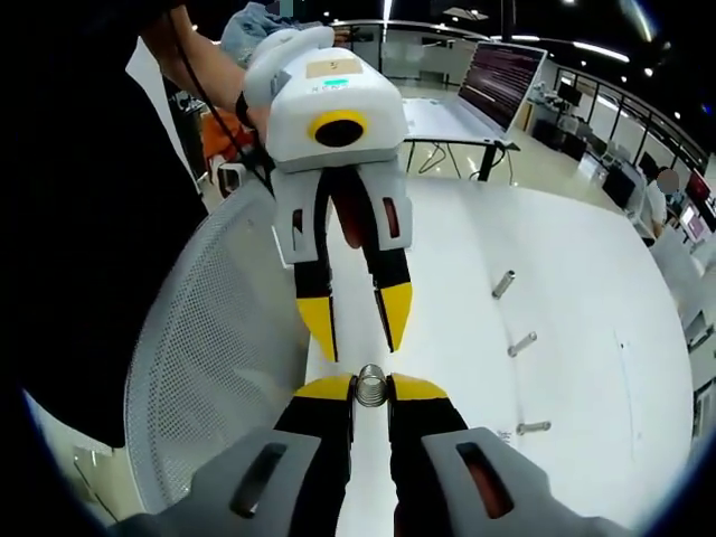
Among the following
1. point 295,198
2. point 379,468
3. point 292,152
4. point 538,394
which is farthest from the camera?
point 538,394

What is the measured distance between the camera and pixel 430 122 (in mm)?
436

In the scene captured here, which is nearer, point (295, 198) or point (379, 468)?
point (295, 198)

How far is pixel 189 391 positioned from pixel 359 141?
0.271 metres

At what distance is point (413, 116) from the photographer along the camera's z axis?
459mm

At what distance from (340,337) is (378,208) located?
7.98 inches

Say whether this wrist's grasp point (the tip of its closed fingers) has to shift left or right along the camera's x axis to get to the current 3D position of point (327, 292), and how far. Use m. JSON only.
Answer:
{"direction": "left", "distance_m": 0.028}

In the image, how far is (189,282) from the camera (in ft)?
0.640

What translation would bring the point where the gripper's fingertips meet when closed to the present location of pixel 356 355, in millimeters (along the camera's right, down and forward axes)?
(-18, 40, 157)

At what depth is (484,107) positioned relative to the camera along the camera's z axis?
0.421m

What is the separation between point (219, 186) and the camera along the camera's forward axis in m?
1.129

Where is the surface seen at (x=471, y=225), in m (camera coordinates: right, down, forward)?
(0.204, -0.094, 0.427)

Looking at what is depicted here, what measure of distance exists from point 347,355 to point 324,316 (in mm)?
161

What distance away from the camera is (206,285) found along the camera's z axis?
0.215 meters

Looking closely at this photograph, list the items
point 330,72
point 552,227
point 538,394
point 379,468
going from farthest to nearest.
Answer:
point 552,227 → point 538,394 → point 379,468 → point 330,72

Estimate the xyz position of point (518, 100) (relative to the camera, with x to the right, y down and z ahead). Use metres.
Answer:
(0.299, -0.343, 0.301)

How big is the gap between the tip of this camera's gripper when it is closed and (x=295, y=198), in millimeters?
118

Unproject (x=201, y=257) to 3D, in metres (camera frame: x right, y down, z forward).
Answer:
(-0.177, -0.017, 0.209)

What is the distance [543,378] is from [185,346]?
1.458 feet

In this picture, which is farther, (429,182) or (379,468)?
(429,182)

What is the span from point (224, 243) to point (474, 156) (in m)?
2.954

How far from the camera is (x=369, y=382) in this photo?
0.380ft

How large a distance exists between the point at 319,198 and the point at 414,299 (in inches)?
8.97

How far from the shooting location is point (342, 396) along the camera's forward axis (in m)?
0.087

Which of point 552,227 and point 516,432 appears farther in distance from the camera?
point 552,227

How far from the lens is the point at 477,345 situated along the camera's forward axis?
28.3 cm

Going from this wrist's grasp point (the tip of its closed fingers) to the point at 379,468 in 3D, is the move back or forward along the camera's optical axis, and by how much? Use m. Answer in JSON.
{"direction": "forward", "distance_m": 0.070}
